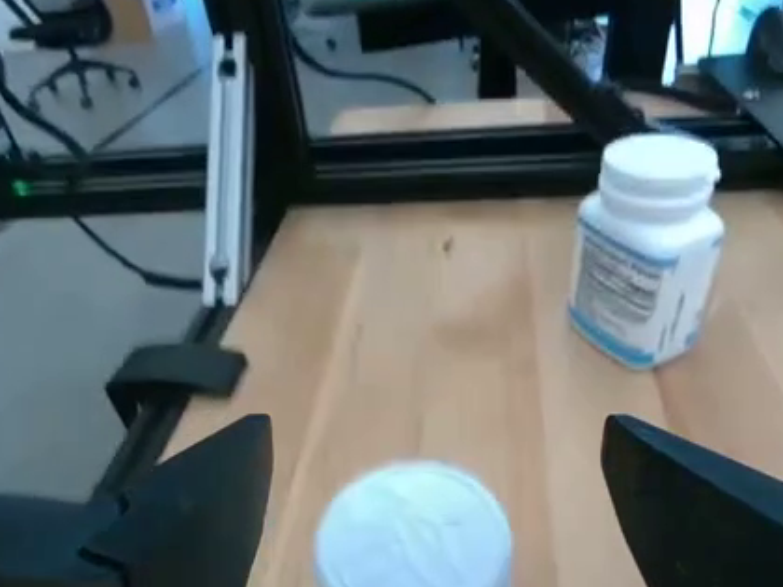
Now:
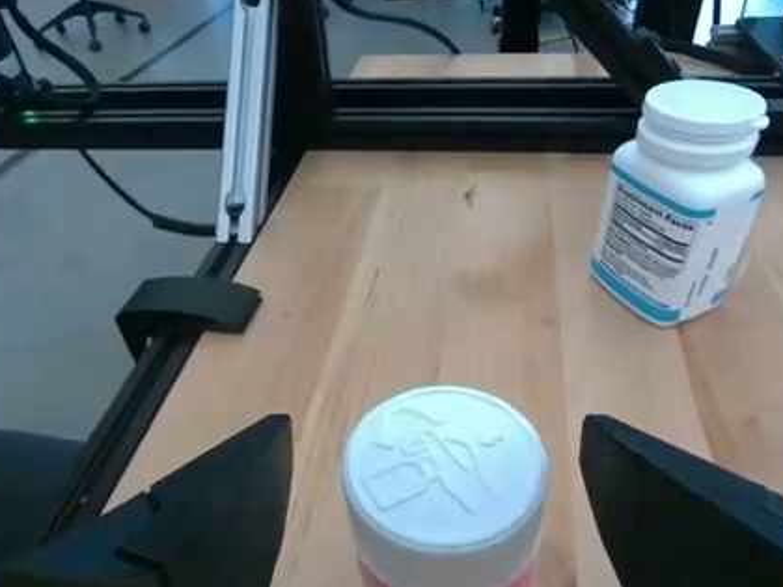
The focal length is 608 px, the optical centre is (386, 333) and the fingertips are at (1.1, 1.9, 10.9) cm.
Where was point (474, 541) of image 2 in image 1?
out of view
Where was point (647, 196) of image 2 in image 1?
[613, 247]
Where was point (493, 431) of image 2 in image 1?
[458, 511]
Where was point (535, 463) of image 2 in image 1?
[500, 540]
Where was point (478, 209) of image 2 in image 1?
[456, 259]
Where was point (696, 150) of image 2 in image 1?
[654, 203]
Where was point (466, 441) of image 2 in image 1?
[433, 521]
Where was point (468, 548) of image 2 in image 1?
out of view
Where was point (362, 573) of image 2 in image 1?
out of view
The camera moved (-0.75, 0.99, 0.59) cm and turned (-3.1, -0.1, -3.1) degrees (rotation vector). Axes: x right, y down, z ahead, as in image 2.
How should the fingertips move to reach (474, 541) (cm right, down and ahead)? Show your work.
Same point in image 1: out of view, so can't triangulate
Estimated depth ≈ 10.0 cm
Right of the camera = (x - centre x) × depth / focal length = (474 - 386) × 10.0 / 608 = 1.4 cm
Down from the camera = (y - centre y) × depth / focal length = (541 - 333) × 10.0 / 608 = 3.4 cm
From the fingertips = (right, down, depth) - fingertips = (1.4, 3.4, 10.0) - (1.1, 1.9, 10.9) = (0.3, 1.5, -0.9) cm
If I closed now, would that point be between the fingertips? maybe
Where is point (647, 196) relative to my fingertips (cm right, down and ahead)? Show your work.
Same point in image 1: (613, 247)
Lens distortion: small
Without the rotation = (613, 247) rotated by (3.1, 0.1, 3.1) degrees = (621, 226)
Disparity in y = 226 - 196 = 30 px
Pixels from centre = 226 - 333 = -107 px
Depth = (focal length × move down - pixels from centre × move ahead) / disparity = (608 × 0.99 - (-107) × 0.59) / 30 = (601.92 - (-63.13)) / 30 = 665.05 / 30 = 22.2 cm
Right of the camera = (x - centre x) × depth / focal length = (647 - 386) × 22.2 / 608 = 9.5 cm
Down from the camera = (y - centre y) × depth / focal length = (196 - 333) × 22.2 / 608 = -5.0 cm
From the fingertips = (right, down, depth) - fingertips = (9.5, -5.0, 22.2) - (1.1, 1.9, 10.9) = (8.4, -6.9, 11.3) cm
If I closed now, would that point be between the fingertips? no
